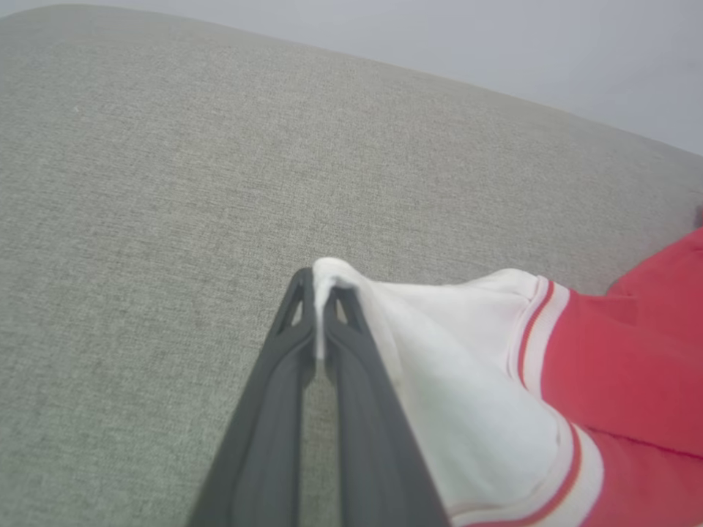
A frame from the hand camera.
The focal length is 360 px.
Question: Pixel [383, 189] and pixel [559, 328]: which one is nearer to the camera?
1) pixel [559, 328]
2) pixel [383, 189]
Answer: 1

Question: Which is farther from the spot the photo was taken from, pixel [592, 333] or pixel [149, 402]?
1) pixel [149, 402]
2) pixel [592, 333]
Answer: 2

Question: How far apart are pixel [86, 59] and pixel [31, 389] in real space, point to point?
1) 138 mm
2) 267 mm
Answer: 2

Question: For this image, determine the depth of pixel [31, 389].
1) 129 mm
2) 370 mm
3) 627 mm
4) 218 mm
Answer: 1

Question: please estimate depth for pixel [578, 206]
1) 125 mm
2) 269 mm
Answer: 2

Question: Along the viewing direction, how far away is pixel [86, 59]?
1) 265 mm
2) 546 mm
Answer: 1

Question: How far off is pixel [559, 328] from pixel [592, 333]?
1) 19 mm
2) 31 mm
Answer: 1

